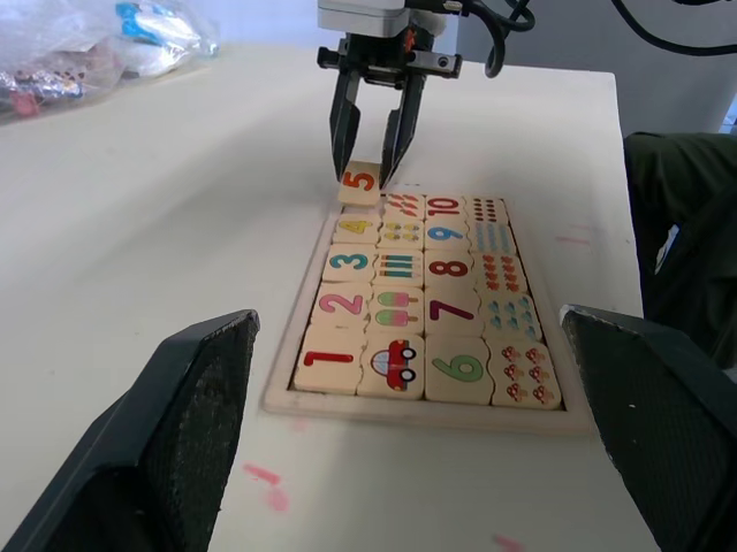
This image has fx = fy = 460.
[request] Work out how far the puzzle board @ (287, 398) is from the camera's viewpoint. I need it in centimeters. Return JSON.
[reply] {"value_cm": 18.6}
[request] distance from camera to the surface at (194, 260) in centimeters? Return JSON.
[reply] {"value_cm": 26.8}
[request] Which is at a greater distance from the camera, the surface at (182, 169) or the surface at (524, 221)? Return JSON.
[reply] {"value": "surface at (182, 169)"}
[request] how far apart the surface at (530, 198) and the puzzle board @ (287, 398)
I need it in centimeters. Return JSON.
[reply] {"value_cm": 24.2}
